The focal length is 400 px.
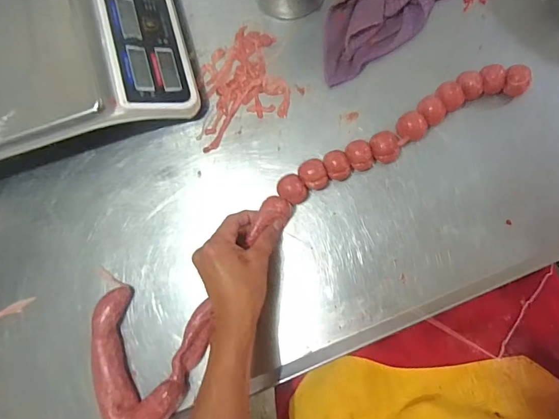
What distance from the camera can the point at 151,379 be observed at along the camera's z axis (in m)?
0.523

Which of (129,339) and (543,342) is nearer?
(543,342)

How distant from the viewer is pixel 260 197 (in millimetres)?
524

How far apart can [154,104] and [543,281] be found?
1.733 ft

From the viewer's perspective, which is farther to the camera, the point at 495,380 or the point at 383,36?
the point at 383,36

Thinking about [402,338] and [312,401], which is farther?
[402,338]

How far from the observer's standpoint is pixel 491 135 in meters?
0.483

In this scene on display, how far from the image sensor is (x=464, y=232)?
474 mm

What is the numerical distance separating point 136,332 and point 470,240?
42.5 cm

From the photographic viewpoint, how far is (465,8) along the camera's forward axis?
503 mm

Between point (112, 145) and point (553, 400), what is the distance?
61.4cm

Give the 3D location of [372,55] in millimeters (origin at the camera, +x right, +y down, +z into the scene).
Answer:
(128, -211, 509)

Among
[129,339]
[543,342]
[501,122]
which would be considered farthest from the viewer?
[129,339]

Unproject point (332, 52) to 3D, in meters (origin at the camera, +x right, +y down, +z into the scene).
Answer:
(0.075, -0.220, 0.526)

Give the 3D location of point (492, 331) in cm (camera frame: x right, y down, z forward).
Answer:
(25.8, 14.6, 45.8)

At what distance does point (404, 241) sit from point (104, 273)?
0.378 metres

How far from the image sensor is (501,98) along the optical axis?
0.481 metres

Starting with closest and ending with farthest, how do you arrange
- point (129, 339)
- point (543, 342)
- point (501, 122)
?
point (543, 342), point (501, 122), point (129, 339)

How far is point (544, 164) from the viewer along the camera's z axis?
1.527 ft

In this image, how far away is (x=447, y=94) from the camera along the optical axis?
18.37 inches

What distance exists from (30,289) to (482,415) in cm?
55.7

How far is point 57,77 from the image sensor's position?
48.5 cm

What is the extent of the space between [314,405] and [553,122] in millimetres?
461
